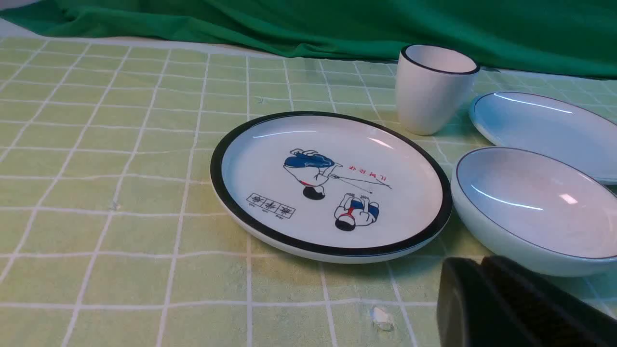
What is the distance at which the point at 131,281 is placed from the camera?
0.260 metres

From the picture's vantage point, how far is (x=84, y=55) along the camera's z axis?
1.659ft

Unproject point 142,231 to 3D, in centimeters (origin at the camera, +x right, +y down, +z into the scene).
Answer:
(-11.2, 3.5, 29.3)

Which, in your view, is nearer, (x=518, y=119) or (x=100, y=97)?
(x=100, y=97)

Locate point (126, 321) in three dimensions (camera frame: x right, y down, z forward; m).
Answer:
(-0.100, 0.078, 0.238)

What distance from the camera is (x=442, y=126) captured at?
44.9cm

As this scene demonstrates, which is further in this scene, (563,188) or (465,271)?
(563,188)

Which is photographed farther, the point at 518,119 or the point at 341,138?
the point at 518,119

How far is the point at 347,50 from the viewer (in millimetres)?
588

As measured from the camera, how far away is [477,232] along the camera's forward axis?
311 millimetres

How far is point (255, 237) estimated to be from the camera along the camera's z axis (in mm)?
301

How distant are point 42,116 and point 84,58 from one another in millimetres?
137

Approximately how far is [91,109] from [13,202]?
0.454ft

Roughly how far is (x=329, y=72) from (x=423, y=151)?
0.221 meters

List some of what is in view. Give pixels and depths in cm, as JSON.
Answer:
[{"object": "bowl", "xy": [535, 202], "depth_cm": 36.7}]

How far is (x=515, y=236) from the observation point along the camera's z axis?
0.928ft

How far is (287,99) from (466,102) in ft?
0.719

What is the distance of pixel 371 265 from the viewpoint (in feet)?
0.968
